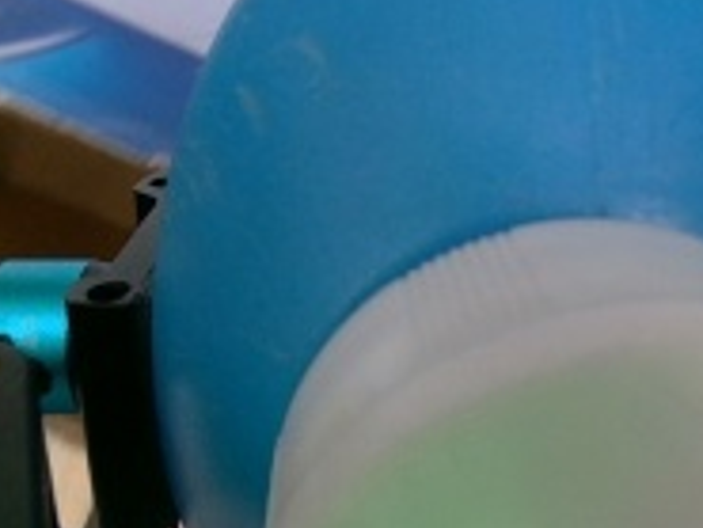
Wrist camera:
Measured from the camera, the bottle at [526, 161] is 80 mm away.
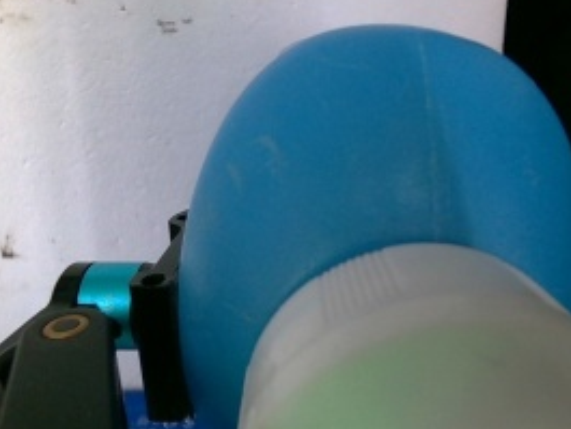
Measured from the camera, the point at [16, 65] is 231 mm away.
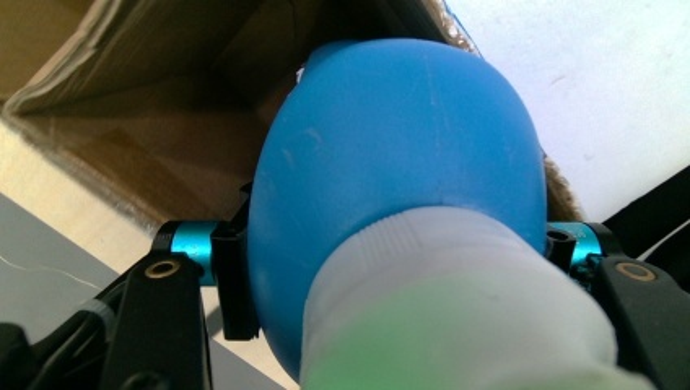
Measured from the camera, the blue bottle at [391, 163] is 81 mm away.
